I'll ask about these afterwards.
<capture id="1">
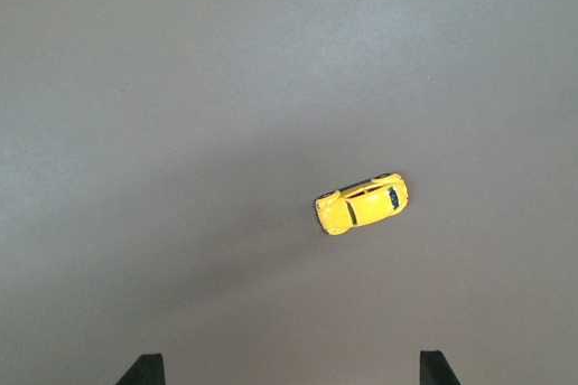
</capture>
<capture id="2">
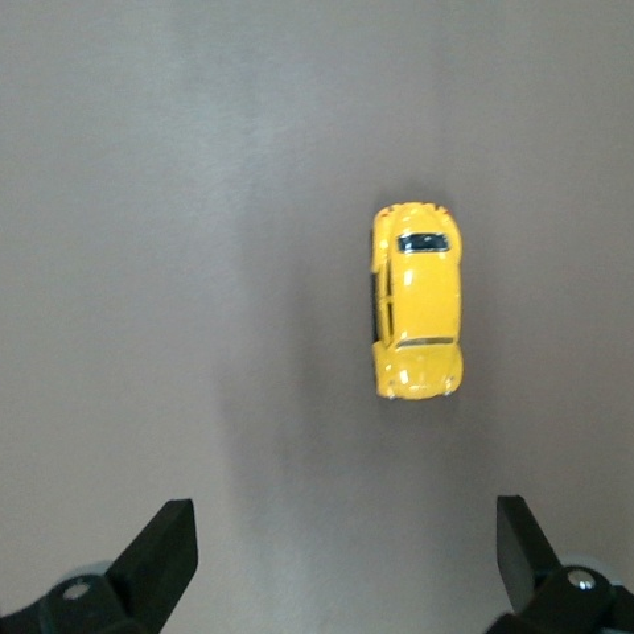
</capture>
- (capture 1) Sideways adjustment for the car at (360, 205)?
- Right 5.5 centimetres.
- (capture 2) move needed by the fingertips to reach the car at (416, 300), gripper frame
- Right 2.9 centimetres, up 5.7 centimetres, forward 10.5 centimetres.
